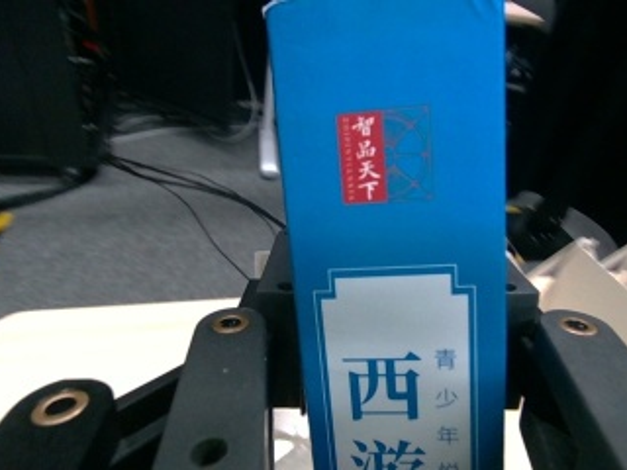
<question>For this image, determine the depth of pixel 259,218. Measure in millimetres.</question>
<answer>1554 mm</answer>
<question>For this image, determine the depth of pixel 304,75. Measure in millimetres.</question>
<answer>62 mm</answer>
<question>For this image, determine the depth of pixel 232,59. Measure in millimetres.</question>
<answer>1613 mm</answer>
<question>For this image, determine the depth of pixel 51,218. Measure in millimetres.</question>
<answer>1402 mm</answer>
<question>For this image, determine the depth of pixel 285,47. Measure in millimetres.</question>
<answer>61 mm</answer>
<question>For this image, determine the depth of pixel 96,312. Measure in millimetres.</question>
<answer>400 mm</answer>
